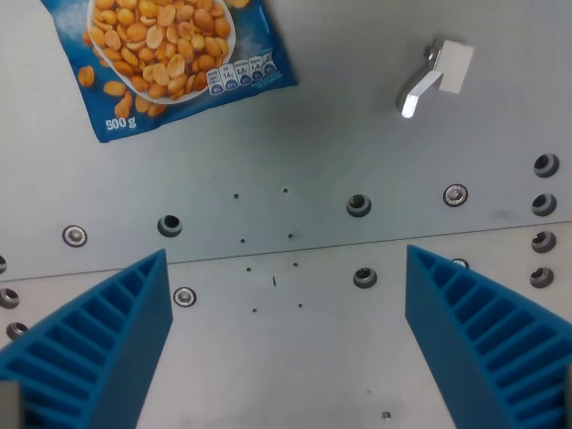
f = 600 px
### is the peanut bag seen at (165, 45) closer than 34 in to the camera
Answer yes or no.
Yes.

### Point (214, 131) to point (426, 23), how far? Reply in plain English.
Between point (214, 131) and point (426, 23), the distance is 7.6 in.

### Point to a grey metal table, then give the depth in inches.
(378, 114), 20.3 in

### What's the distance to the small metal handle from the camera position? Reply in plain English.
The picture puts the small metal handle at a depth of 18.7 in.

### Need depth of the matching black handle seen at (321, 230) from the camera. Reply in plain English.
This photo doesn't show any matching black handle.

